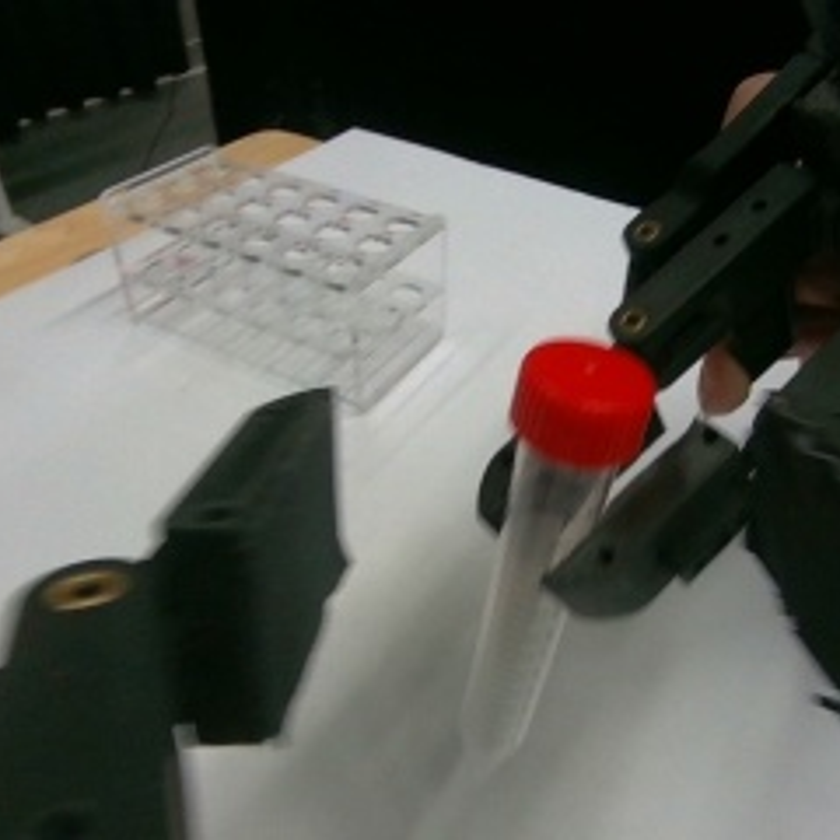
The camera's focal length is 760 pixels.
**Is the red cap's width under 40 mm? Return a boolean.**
true

